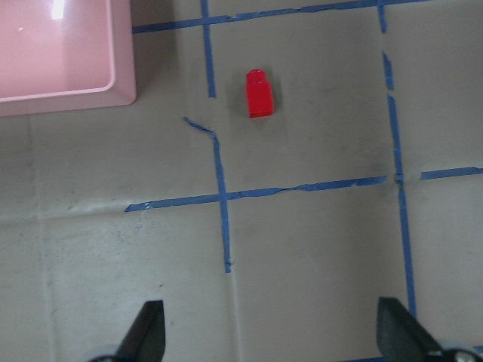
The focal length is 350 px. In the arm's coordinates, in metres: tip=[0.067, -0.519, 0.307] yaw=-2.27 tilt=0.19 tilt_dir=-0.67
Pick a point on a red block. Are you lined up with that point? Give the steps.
Red block: pixel (259, 90)
Going straight down, the gripper lands at: (255, 242)
Error right in the image ≈ 0.009 m
Error up in the image ≈ 0.194 m
Image right, in the arm's axes = (cos(yaw), sin(yaw)) = (cos(-2.27), sin(-2.27)) = (-0.644, -0.765)
Image up, in the arm's axes = (-sin(yaw), cos(yaw)) = (0.765, -0.644)
Move = error right * image right + error up * image up = 0.009 * (-0.644, -0.765) + 0.194 * (0.765, -0.644) = (0.143, -0.132) m
Target = tip + move = (0.067, -0.519) + (0.143, -0.132) = (0.210, -0.651) m
Distance to move = sqrt(0.143^2 + (-0.132)^2) = 0.195 m
Lined up (within 0.02 m)? 0.195 >= 0.02, so no
